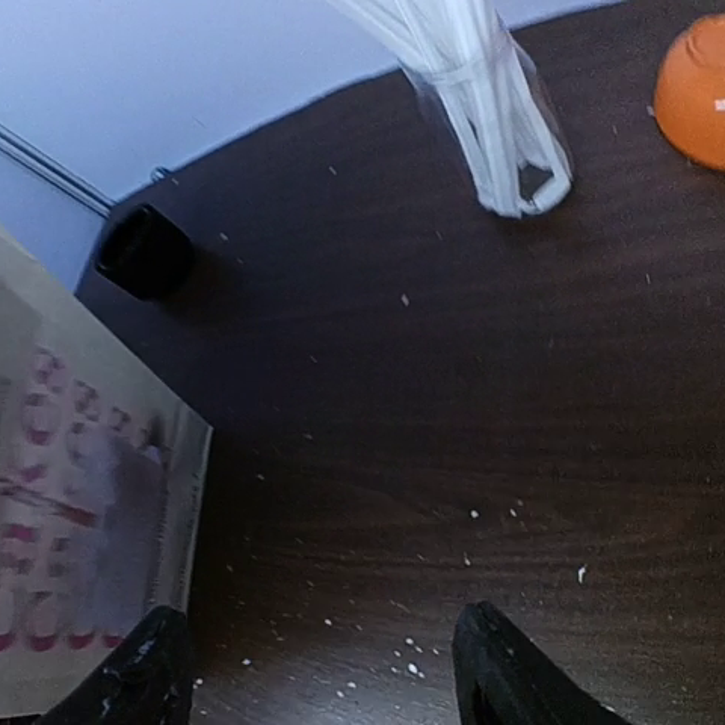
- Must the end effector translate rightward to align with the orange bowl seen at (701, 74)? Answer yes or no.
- Yes
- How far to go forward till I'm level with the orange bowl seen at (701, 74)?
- Approximately 0.192 meters.
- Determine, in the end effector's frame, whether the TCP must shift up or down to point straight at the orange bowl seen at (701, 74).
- Up.
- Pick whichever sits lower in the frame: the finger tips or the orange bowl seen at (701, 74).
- The finger tips.
